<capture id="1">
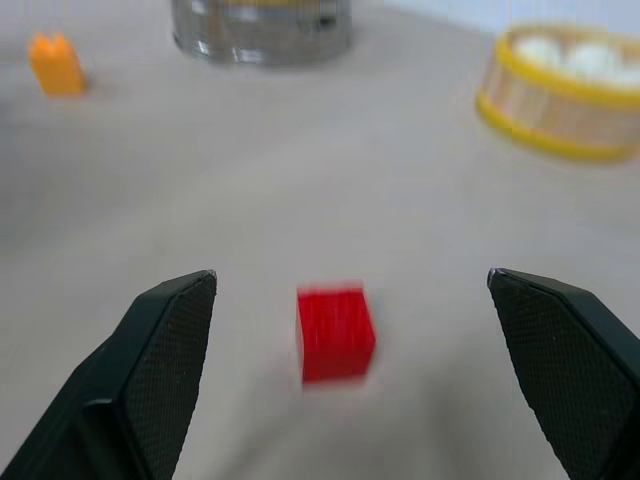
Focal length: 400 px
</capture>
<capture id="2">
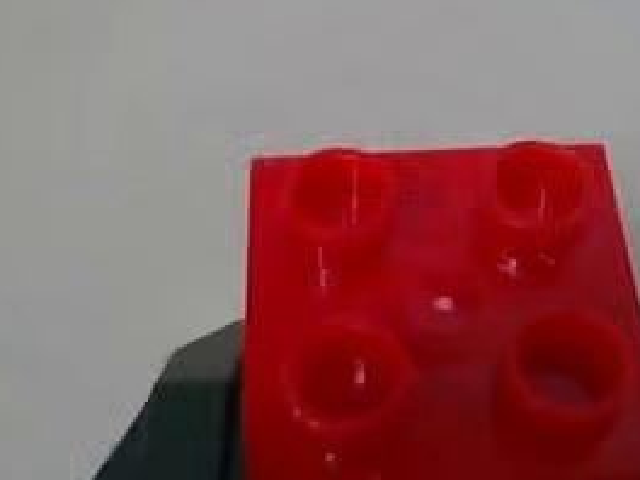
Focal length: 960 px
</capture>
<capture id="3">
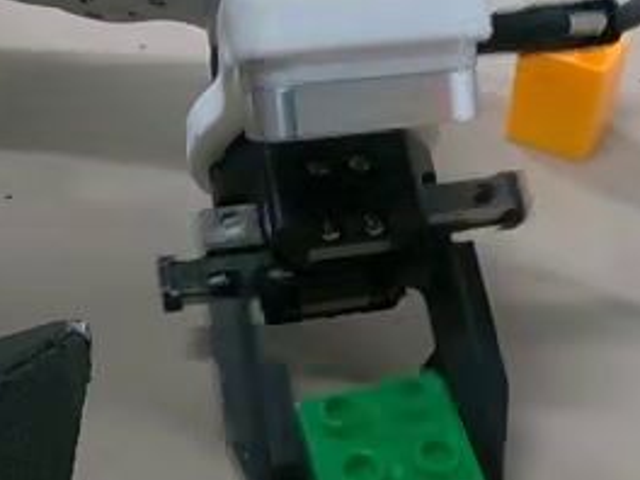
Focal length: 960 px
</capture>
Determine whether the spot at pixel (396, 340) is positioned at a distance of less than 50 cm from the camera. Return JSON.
{"result": true}

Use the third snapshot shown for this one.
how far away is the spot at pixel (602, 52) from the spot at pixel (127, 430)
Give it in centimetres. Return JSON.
{"result_cm": 19.3}

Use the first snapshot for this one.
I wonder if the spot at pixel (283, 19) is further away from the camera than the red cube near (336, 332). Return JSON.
{"result": true}

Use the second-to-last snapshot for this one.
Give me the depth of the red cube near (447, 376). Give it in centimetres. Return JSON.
{"result_cm": 7.0}

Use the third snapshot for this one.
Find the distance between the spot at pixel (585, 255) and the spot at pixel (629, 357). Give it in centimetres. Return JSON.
{"result_cm": 4.2}

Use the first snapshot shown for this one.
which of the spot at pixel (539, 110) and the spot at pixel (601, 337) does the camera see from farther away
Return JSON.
{"result": "spot at pixel (539, 110)"}

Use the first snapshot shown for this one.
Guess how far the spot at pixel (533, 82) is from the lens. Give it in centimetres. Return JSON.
{"result_cm": 33.2}

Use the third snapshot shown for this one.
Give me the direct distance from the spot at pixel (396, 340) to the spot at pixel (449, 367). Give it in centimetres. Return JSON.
{"result_cm": 4.6}

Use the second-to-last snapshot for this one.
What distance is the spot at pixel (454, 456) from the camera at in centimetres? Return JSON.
{"result_cm": 6.7}

